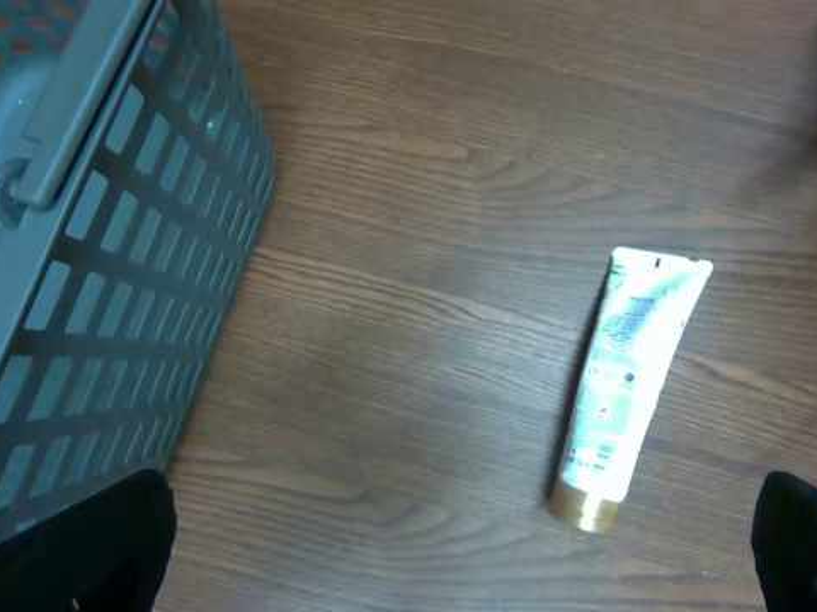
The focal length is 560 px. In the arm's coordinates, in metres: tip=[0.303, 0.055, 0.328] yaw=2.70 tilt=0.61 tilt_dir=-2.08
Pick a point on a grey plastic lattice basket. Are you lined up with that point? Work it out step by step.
Grey plastic lattice basket: at (92, 150)
Spot straight below the gripper: (435, 418)
Offset right in the image ≈ -0.123 m
Offset up in the image ≈ 0.100 m
Image right, in the arm's axes = (cos(yaw), sin(yaw)) = (cos(2.70), sin(2.70)) = (-0.904, 0.427)
Image up, in the arm's axes = (-sin(yaw), cos(yaw)) = (-0.427, -0.904)
Move = offset right * image right + offset up * image up = -0.123 * (-0.904, 0.427) + 0.100 * (-0.427, -0.904) = (0.068, -0.143) m
Goal = tip + move = (0.303, 0.055) + (0.068, -0.143) = (0.371, -0.088) m
Distance to move = sqrt(0.068^2 + (-0.143)^2) = 0.158 m
Lined up (within 0.02 m)? 0.158 >= 0.02, so no
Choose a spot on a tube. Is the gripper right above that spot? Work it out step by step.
Tube: at (656, 281)
Spot straight below the gripper: (435, 418)
Offset right in the image ≈ 0.168 m
Offset up in the image ≈ 0.105 m
Image right, in the arm's axes = (cos(yaw), sin(yaw)) = (cos(2.70), sin(2.70)) = (-0.904, 0.427)
Image up, in the arm's axes = (-sin(yaw), cos(yaw)) = (-0.427, -0.904)
Move = offset right * image right + offset up * image up = 0.168 * (-0.904, 0.427) + 0.105 * (-0.427, -0.904) = (-0.197, -0.023) m
Goal = tip + move = (0.303, 0.055) + (-0.197, -0.023) = (0.106, 0.032) m
Distance to move = sqrt((-0.197)^2 + (-0.023)^2) = 0.198 m
Lined up (within 0.02 m)? 0.198 >= 0.02, so no
